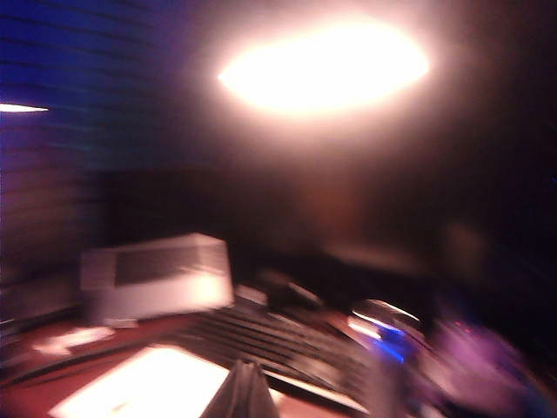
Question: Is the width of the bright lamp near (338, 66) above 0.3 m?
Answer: no

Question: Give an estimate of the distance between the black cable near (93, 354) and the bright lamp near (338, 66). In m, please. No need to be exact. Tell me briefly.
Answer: Looks like 0.79 m.

